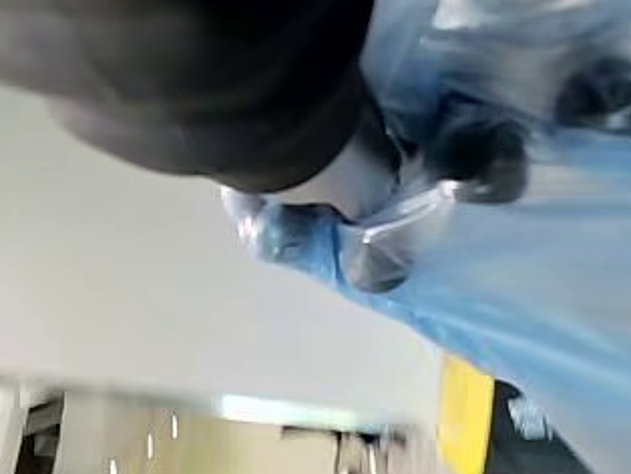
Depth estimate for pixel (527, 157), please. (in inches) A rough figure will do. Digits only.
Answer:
5
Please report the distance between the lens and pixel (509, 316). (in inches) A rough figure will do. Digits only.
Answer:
5
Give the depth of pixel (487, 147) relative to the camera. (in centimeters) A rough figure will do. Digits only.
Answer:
11
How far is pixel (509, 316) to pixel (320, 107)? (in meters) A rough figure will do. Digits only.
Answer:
0.09
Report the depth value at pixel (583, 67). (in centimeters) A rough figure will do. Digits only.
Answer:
12
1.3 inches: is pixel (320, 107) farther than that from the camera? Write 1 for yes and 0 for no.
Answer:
1
